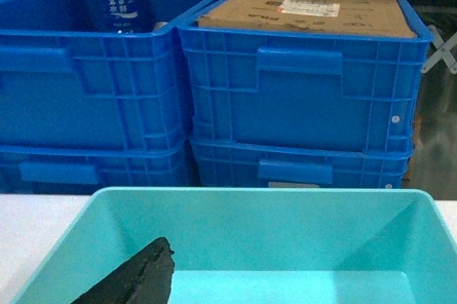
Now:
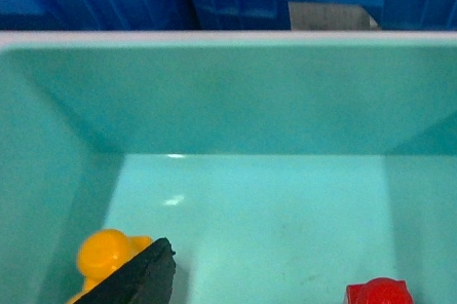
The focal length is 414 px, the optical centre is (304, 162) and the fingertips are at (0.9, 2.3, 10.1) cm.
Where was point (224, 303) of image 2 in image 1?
out of view
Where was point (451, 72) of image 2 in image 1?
[365, 209]
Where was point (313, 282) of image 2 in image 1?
out of view
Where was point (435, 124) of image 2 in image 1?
[362, 246]
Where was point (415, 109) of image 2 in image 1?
[349, 235]
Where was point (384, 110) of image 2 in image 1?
[330, 235]
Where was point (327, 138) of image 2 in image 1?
[294, 256]
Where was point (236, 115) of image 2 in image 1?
[233, 237]
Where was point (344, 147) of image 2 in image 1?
[306, 263]
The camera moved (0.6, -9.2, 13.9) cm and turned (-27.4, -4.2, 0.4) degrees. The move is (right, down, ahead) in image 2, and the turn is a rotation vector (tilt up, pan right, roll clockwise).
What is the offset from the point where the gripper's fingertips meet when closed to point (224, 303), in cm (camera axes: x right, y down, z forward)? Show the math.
In image 1: out of view, so can't triangulate
Depth ≈ 24.1 cm
Right of the camera = (x − centre x) × depth / focal length = (224 − 304) × 24.1 / 414 = -4.7 cm
Down from the camera = (y − centre y) × depth / focal length = (303 − 162) × 24.1 / 414 = 8.2 cm
Offset = (right, down, depth) − fingertips = (-4.7, 8.2, 24.1) − (0.9, 2.3, 10.1) = (-5.6, 5.9, 14.0) cm
If I closed now, would that point be between the fingertips? no
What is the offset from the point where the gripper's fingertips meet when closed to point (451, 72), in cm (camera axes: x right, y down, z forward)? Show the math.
In image 1: (365, 209)
Lens distortion: small
Without the rotation = (365, 209) rotated by (27.4, 4.2, -0.4) degrees = (402, 2)
Disparity in y = 2 − 72 = -70 px
Pixels from centre = 2 − 162 = -160 px
Depth = (focal length × move down − pixels from centre × move ahead) / disparity = (414 × (-9.2) − (-160) × 13.9) / (-70) = (-3808.8 − (-2224)) / (-70) = -1584.8 / (-70) = 22.6 cm
Right of the camera = (x − centre x) × depth / focal length = (451 − 304) × 22.6 / 414 = 8.0 cm
Down from the camera = (y − centre y) × depth / focal length = (72 − 162) × 22.6 / 414 = -4.9 cm
Offset = (right, down, depth) − fingertips = (8.0, -4.9, 22.6) − (0.9, 2.3, 10.1) = (7.1, -7.2, 12.5) cm
If I closed now, would that point be between the fingertips? no
